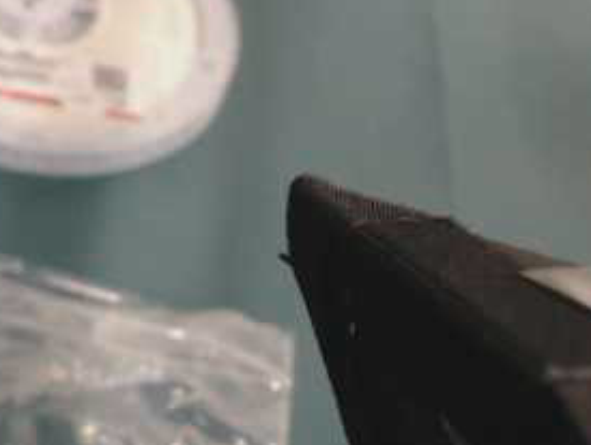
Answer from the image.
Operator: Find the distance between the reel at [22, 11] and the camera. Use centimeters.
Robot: approx. 52 cm
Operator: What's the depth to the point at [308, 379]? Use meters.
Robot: approx. 0.47 m
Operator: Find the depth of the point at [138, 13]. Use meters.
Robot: approx. 0.54 m
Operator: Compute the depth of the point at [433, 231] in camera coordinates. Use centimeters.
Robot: approx. 13 cm
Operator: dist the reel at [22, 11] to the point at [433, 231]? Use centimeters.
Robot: approx. 41 cm
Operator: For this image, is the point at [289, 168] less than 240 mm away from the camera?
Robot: no
